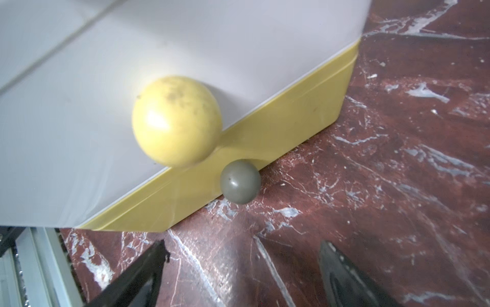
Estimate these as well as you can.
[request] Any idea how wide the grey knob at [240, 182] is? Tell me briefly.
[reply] I'd say 1.1 inches.
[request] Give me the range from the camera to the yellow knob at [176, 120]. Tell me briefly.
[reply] Depth: 1.9 inches.
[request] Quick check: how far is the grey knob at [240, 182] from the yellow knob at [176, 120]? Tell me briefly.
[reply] approx 2.8 inches
